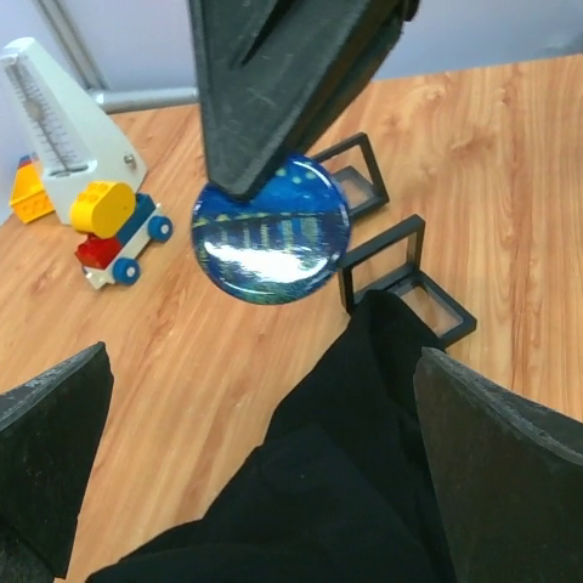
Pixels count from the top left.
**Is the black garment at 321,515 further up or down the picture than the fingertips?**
The black garment at 321,515 is further down in the picture.

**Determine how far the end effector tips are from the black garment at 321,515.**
0.121 m away.

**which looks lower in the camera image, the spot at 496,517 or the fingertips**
The spot at 496,517 is lower in the camera image.

